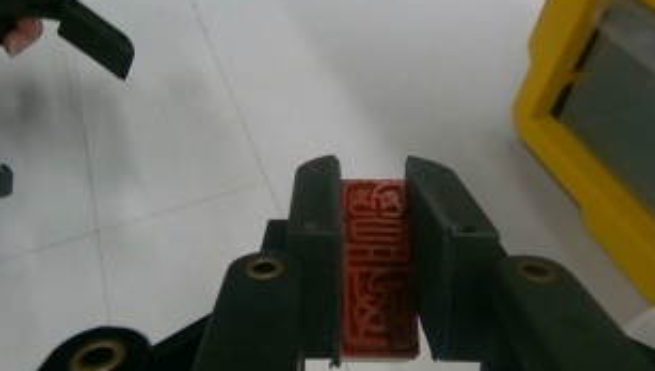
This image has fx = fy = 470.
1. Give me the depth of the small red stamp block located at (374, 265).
The depth is 9.3 cm.
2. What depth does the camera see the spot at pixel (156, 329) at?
Depth: 21.2 cm.
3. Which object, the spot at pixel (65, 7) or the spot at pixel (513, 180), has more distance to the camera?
The spot at pixel (513, 180) is deeper.
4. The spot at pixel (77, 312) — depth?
Roughly 21.6 cm from the viewpoint.
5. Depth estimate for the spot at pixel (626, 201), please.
That's 22.9 cm.
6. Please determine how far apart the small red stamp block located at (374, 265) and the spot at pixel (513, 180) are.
About 20.3 cm, straight-line.
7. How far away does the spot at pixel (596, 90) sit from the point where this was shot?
23.5 cm or so.
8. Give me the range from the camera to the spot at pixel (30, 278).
Maybe 22.6 cm.
